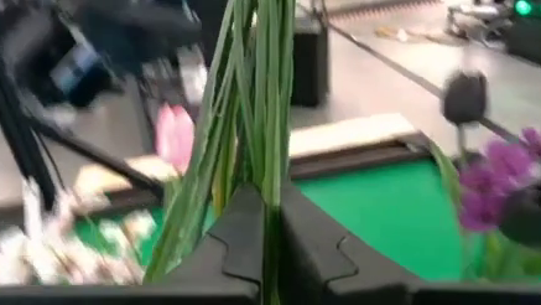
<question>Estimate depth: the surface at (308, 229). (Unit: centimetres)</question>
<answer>7.9</answer>
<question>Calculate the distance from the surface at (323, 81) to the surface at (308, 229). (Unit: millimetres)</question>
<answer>2909</answer>
